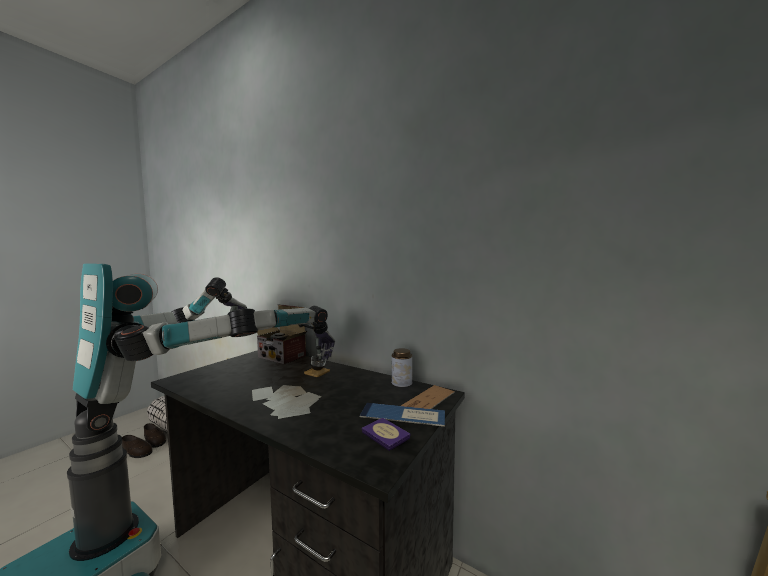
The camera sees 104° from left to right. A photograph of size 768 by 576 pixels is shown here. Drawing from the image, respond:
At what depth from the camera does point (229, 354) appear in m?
2.04

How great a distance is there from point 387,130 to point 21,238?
252.3 centimetres

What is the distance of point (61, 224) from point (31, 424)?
4.564 ft

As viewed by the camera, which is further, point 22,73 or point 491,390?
point 22,73

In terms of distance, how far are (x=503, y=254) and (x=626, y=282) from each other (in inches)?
14.28

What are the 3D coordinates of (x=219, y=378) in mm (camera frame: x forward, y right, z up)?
(1330, -734, -404)

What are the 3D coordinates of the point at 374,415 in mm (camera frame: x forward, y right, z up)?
(992, -32, -424)

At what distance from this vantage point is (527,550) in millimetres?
1116

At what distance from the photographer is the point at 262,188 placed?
1.72m

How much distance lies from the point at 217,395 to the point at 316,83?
4.850 feet

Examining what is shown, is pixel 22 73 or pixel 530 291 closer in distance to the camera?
pixel 530 291

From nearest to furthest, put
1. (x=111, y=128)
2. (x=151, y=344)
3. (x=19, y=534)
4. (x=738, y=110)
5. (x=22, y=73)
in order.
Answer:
(x=738, y=110) → (x=151, y=344) → (x=19, y=534) → (x=22, y=73) → (x=111, y=128)

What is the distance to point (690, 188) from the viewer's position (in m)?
0.81

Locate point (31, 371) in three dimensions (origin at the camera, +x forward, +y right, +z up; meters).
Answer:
(2.026, -2.396, -0.568)

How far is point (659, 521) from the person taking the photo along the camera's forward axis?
35.63 inches

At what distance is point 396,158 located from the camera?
1.26m

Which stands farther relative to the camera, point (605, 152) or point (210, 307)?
point (210, 307)

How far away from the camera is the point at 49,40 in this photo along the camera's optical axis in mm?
1935

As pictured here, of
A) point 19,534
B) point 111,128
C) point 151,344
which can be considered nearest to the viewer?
point 151,344

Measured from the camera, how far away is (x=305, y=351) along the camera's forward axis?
1631 millimetres

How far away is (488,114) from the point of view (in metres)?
1.06

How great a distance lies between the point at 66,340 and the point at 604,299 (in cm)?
325.4

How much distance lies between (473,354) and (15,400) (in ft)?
9.66
